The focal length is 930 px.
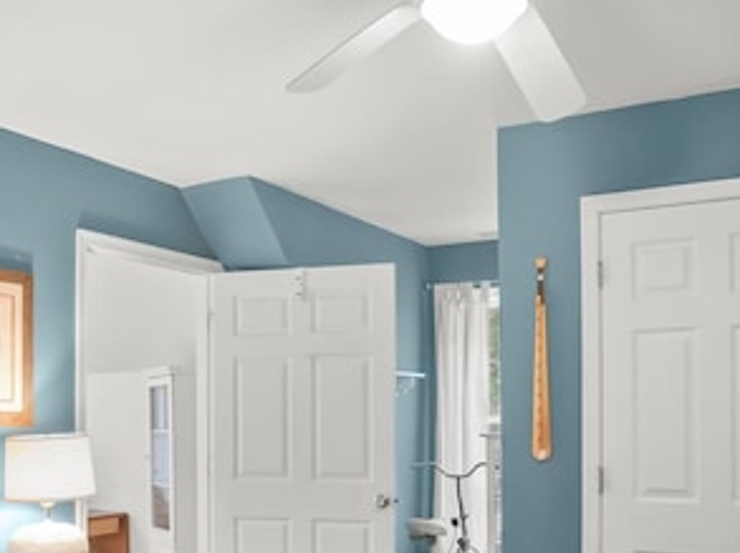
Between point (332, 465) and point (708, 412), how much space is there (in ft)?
5.29

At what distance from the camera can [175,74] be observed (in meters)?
3.12

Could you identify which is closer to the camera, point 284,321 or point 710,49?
point 710,49

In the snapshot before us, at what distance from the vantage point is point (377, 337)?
4.33 m

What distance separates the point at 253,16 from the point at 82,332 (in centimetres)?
172

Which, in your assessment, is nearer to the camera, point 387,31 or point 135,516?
point 387,31

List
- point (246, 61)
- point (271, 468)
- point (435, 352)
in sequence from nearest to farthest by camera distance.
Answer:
point (246, 61) → point (271, 468) → point (435, 352)

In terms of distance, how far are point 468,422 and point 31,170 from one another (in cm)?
346

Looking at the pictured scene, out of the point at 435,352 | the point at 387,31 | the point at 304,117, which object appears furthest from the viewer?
the point at 435,352

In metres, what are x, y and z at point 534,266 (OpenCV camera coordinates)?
(0.62, -0.03, 3.75)

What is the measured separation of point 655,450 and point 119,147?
7.91 feet

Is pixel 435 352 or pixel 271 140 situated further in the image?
pixel 435 352

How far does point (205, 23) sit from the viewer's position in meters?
2.75

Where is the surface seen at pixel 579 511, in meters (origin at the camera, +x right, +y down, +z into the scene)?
(0.78, 0.89, 3.54)

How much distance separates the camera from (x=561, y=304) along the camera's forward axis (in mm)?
3688

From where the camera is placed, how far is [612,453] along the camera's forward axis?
3.54 m

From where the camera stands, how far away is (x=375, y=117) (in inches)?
145

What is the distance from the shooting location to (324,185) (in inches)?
184

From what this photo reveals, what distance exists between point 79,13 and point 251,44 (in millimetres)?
521

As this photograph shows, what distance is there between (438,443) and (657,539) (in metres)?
2.80

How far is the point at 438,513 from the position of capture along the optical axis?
6140 millimetres

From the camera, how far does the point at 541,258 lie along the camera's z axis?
3734 mm

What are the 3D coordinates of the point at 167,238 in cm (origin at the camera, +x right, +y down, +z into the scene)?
(-97, -18, 442)
